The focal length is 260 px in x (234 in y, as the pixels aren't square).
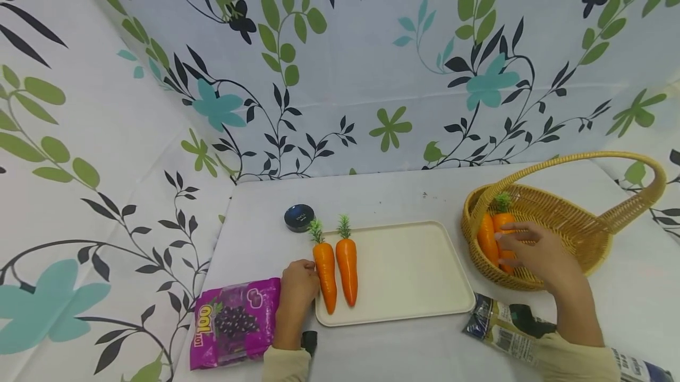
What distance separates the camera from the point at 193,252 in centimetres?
54.2

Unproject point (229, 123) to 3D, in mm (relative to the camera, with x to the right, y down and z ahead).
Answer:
(-259, -169, 575)

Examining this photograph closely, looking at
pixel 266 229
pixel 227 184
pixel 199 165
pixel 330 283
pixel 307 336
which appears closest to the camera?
pixel 307 336

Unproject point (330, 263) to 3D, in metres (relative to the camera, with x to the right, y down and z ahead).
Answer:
(-0.030, 0.167, 0.530)

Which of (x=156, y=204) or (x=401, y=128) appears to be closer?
(x=156, y=204)

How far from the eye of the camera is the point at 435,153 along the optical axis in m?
0.687

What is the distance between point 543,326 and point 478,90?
485 mm

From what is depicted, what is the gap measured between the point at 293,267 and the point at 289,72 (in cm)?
41.0

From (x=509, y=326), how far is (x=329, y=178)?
0.530 meters

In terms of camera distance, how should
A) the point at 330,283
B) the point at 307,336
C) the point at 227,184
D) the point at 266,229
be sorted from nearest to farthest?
the point at 307,336, the point at 330,283, the point at 266,229, the point at 227,184

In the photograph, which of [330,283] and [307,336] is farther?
[330,283]

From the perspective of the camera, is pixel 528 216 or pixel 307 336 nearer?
pixel 307 336

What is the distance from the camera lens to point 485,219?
0.557m

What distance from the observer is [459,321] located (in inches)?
18.25

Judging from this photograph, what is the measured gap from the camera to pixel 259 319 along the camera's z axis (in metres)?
0.432

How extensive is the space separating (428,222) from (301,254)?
308 mm

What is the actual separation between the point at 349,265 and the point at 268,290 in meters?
0.162

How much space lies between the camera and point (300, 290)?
0.421m

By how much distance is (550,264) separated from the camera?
13.87 inches

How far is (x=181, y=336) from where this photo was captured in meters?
0.477

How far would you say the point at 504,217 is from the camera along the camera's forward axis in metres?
0.556

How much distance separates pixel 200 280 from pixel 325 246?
0.282 meters

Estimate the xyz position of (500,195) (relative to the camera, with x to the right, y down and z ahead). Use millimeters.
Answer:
(345, 12, 570)
